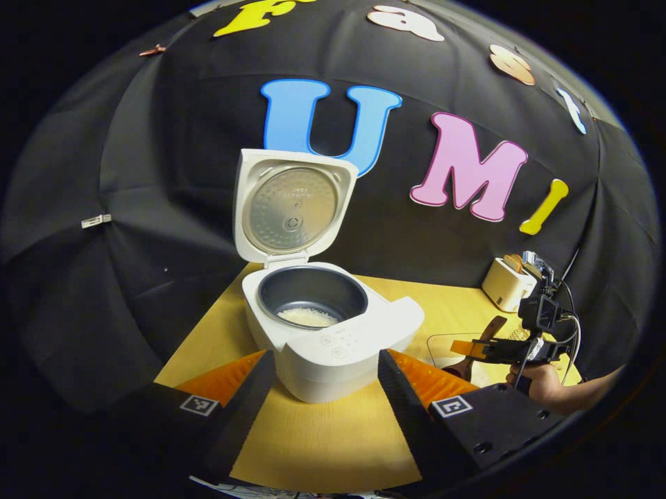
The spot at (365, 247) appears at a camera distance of 67 centimetres.
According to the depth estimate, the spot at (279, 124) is 44 centimetres from the camera.
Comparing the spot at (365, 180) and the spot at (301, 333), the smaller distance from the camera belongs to the spot at (301, 333).
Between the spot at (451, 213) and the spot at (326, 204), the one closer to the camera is the spot at (326, 204).
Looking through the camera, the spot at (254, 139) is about 47 centimetres away.
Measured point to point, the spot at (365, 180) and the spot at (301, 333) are 43 centimetres apart.
